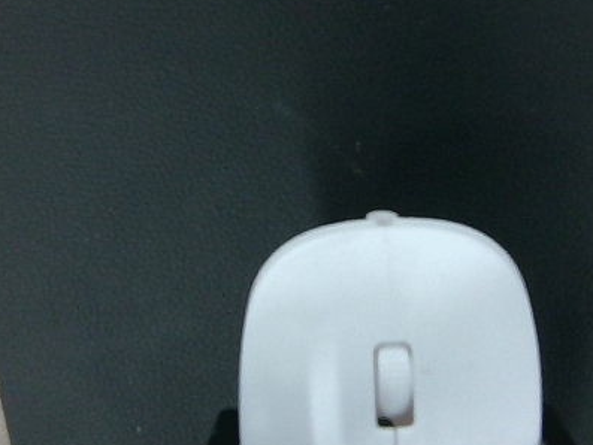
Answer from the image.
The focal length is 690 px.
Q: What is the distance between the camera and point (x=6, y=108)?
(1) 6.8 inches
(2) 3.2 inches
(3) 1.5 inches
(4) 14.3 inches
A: (1) 6.8 inches
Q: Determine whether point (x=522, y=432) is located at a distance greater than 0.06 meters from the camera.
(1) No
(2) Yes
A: (2) Yes
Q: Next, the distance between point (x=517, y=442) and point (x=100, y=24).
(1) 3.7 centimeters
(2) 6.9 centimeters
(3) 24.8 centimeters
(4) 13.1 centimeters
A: (4) 13.1 centimeters
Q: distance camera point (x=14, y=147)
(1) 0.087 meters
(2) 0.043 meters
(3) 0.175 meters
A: (3) 0.175 meters
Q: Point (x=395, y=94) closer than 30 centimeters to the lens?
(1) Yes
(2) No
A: (1) Yes
